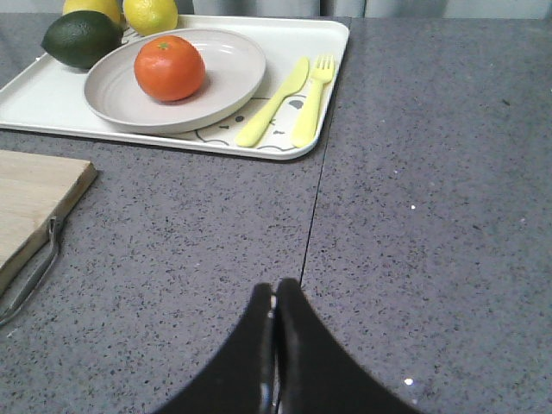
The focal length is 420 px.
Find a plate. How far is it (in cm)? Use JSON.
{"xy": [235, 59], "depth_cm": 52.6}
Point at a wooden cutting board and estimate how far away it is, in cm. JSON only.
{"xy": [40, 185], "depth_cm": 37.2}
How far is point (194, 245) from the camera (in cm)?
33.3
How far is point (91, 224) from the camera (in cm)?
35.7
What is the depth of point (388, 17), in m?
0.578
